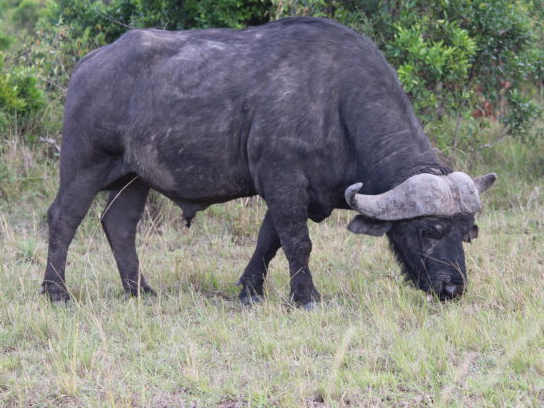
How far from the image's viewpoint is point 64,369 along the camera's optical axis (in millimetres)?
5226

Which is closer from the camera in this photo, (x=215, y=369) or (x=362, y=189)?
(x=215, y=369)

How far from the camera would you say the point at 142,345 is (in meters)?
5.66

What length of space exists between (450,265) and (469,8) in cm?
405

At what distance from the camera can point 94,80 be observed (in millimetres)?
7227

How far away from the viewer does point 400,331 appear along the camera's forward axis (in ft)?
18.9

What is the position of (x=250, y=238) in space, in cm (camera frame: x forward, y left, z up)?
(918, 22, -35)

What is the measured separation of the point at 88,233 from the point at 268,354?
4511 millimetres

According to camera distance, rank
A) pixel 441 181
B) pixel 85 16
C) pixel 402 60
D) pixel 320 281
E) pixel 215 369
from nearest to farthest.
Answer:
pixel 215 369 → pixel 441 181 → pixel 320 281 → pixel 402 60 → pixel 85 16

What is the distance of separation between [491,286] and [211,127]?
8.00ft

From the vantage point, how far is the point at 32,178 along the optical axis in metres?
10.4

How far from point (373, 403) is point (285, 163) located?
255cm

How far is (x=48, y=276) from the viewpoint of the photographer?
734cm

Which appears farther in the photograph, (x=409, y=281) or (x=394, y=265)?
(x=394, y=265)

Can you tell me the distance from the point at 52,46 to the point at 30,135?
1528 mm

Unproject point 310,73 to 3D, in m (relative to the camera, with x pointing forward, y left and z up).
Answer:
(6.79, -0.29, 0.99)

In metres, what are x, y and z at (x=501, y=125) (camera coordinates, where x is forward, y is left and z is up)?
(12.00, -3.12, 1.07)

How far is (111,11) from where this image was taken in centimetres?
1155

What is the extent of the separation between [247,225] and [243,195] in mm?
2079

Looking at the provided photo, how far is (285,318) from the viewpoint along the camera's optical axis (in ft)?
20.4

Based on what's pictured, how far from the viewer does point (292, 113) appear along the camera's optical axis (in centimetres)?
666

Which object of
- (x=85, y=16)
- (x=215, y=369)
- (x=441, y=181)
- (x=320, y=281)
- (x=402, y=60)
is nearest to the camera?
(x=215, y=369)

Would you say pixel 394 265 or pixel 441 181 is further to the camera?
pixel 394 265
